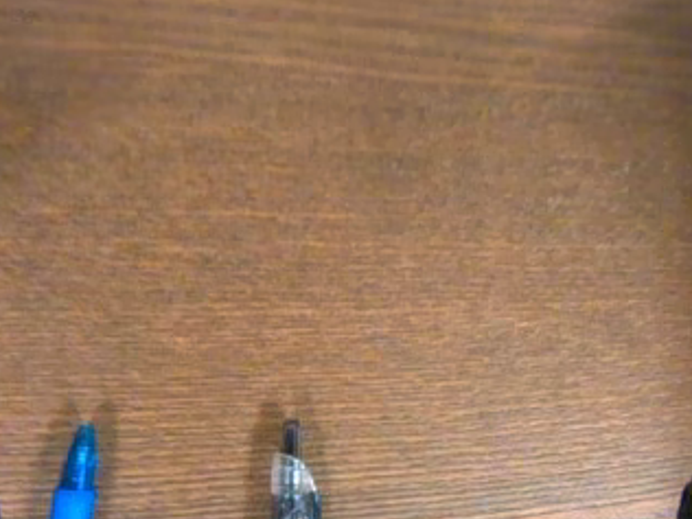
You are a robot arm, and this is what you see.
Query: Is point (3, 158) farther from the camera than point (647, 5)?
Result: no
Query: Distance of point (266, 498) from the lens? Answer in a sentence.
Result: That's 0.206 metres.
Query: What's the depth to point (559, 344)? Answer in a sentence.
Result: It's about 0.226 metres away.
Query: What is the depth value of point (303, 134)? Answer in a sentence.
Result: The camera is 0.221 metres from point (303, 134).
